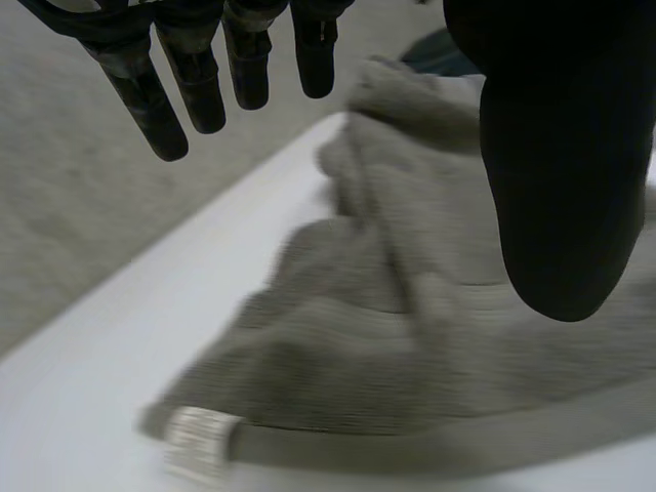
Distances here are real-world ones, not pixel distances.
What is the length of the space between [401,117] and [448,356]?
0.269 m

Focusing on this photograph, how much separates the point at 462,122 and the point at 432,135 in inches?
1.27

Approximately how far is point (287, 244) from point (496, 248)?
156 mm

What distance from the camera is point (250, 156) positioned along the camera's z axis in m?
0.808

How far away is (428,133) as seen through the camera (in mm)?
387

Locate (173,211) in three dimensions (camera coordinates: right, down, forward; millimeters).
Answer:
(-267, -65, 690)

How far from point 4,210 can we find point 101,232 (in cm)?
12.0

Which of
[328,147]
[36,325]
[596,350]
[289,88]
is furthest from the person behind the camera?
[289,88]

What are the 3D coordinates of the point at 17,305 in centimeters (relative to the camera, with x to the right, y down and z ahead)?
(-41.5, 7.6, 53.2)

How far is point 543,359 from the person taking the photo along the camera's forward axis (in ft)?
0.589

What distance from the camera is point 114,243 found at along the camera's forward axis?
62.0cm

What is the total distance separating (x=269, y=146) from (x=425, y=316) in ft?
2.313

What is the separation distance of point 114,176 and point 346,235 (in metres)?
0.470

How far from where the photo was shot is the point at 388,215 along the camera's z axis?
287mm

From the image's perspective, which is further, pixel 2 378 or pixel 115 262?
pixel 115 262

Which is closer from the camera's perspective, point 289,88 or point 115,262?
point 115,262

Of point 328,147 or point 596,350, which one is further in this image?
point 328,147

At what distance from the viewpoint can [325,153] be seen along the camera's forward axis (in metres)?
0.384

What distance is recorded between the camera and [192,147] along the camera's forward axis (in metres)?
0.713

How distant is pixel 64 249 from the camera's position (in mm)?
570

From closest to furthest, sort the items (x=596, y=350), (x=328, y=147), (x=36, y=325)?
1. (x=596, y=350)
2. (x=328, y=147)
3. (x=36, y=325)

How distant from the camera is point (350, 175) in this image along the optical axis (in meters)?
0.348

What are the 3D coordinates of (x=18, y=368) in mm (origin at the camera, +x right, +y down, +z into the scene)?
(-345, 133, 444)
